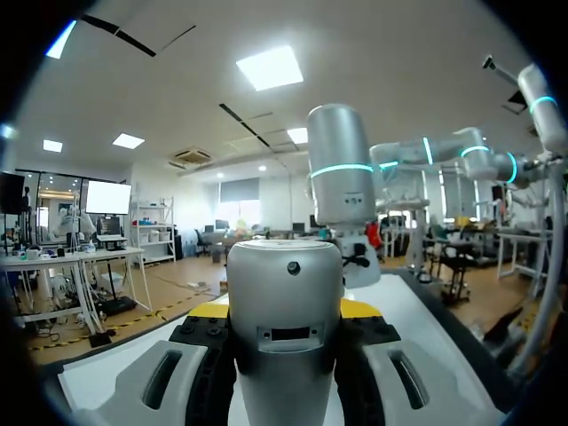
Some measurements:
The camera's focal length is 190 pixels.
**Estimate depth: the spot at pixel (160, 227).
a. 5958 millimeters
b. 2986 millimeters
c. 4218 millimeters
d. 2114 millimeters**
c

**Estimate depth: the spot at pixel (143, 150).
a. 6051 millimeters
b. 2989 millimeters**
b

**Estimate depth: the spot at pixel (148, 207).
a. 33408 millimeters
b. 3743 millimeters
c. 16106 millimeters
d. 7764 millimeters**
b

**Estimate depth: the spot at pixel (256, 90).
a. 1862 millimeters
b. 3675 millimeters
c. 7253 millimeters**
a

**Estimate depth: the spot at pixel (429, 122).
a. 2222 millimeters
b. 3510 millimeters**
a

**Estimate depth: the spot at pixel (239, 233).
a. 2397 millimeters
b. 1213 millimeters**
a

